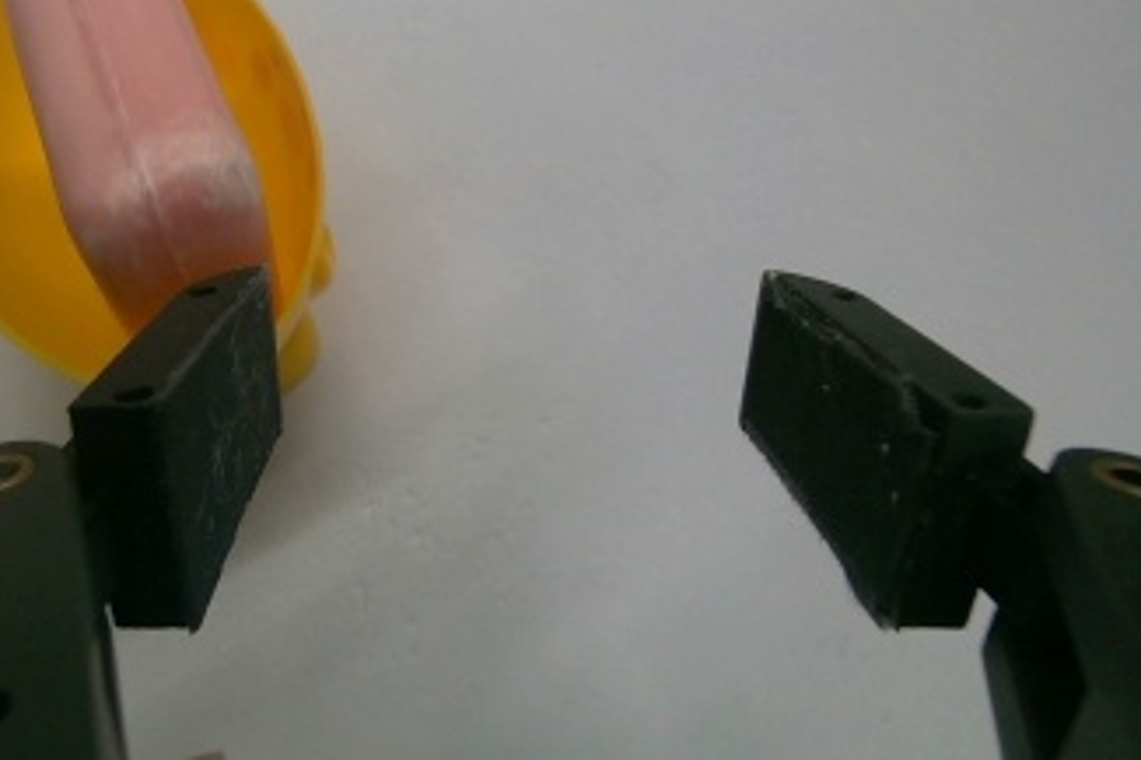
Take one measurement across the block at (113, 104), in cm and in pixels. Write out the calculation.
Actual span ≈ 2.7 cm
Opposite edges: (44, 135), (207, 64)
Apparent span = sqrt((207 - 44)^2 + (135 - 64)^2) = 178 px
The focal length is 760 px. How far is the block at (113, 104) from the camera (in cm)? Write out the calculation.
Distance = focal length * actual span / apparent span = 760 * 2.7 / 178 = 11.5 cm
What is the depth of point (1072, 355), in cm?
21.8
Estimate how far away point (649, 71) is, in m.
0.256
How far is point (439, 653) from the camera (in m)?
0.157
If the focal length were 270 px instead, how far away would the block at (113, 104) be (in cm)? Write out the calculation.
Distance = focal length * actual span / apparent span = 270 * 2.7 / 178 = 4.1 cm
